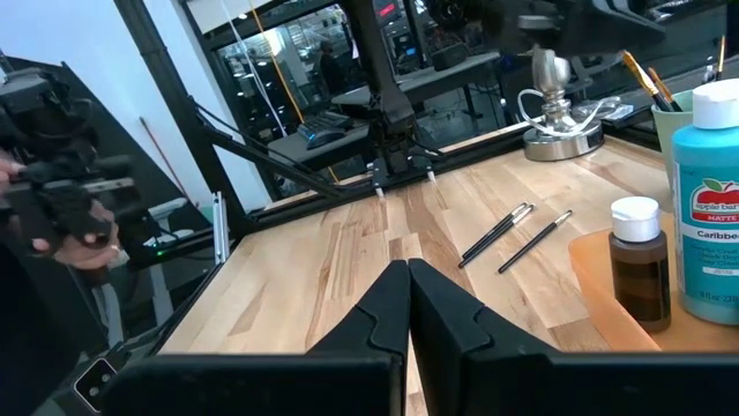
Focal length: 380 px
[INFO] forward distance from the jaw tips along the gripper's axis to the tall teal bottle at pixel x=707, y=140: 12.3 cm.
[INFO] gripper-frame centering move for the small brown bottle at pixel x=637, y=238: 16.2 cm right, 5.0 cm down.
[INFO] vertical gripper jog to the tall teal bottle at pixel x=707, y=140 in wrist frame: 1.6 cm up.
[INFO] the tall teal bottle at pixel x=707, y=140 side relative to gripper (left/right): Right.
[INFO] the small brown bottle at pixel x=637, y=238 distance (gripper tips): 21.3 cm.
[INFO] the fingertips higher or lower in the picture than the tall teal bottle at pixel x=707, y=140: Lower.
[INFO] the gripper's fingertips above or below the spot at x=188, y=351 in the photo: Above.
